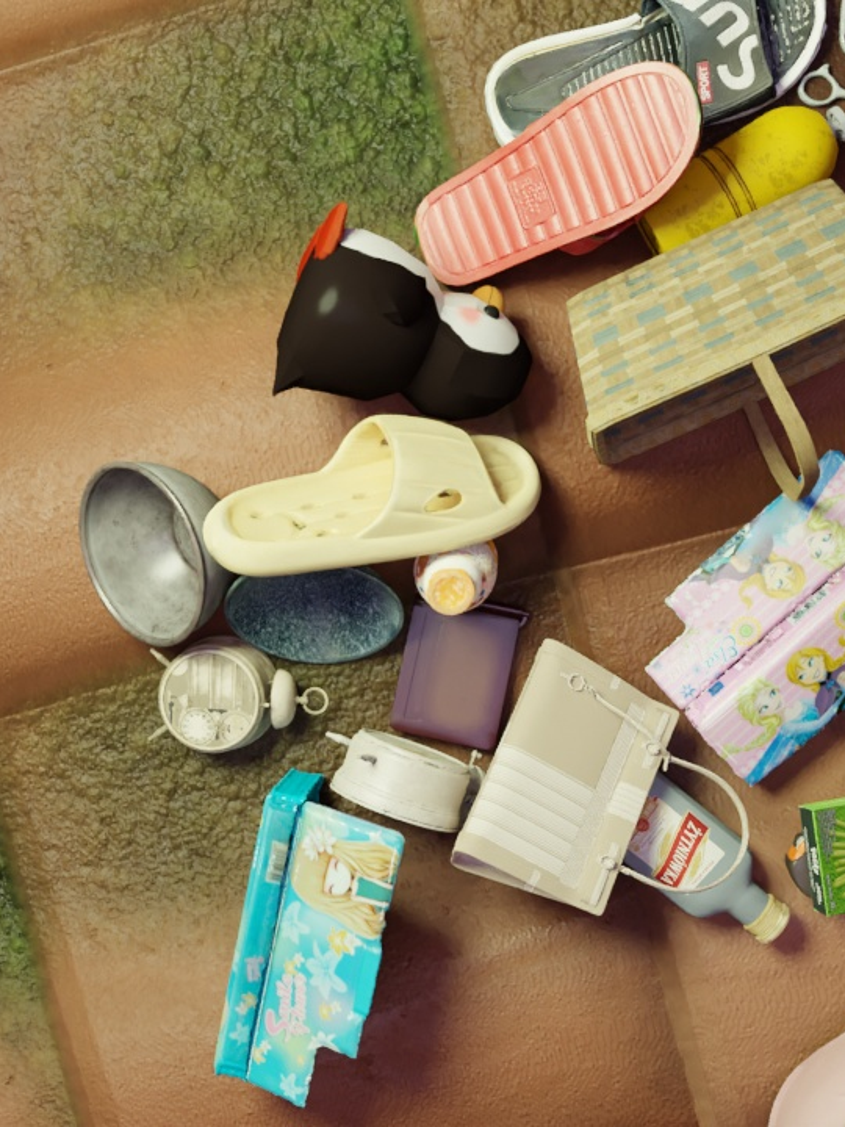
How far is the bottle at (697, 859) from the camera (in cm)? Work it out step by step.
Opposite edges: (638, 818), (783, 932)
Real size across the view ≈ 14.3 cm
Apparent size = √((783 - 638)² + (932 - 818)²) = 184 px
Focal length ≈ 1440 px
Depth = focal length × real size / apparent size = 1440 × 14.3 / 184 = 111.9 cm
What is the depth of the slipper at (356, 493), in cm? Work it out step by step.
Opposite edges: (201, 525), (541, 480)
Real size across the view ≈ 25.0 cm
Apparent size = √((541 - 201)² + (525 - 480)²) = 343 px
Depth = focal length × real size / apparent size = 1440 × 25.0 / 343 = 105.0 cm
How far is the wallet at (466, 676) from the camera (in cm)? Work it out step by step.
Opposite edges: (488, 604), (457, 745)
Real size across the view ≈ 11.5 cm
Apparent size = √((488 - 457)² + (745 - 604)²) = 144 px
Depth = focal length × real size / apparent size = 1440 × 11.5 / 144 = 115.0 cm
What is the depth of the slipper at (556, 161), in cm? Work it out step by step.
Opposite edges: (430, 272), (696, 95)
Real size across the view ≈ 23.5 cm
Apparent size = √((696 - 430)² + (272 - 95)²) = 320 px
Depth = focal length × real size / apparent size = 1440 × 23.5 / 320 = 105.8 cm
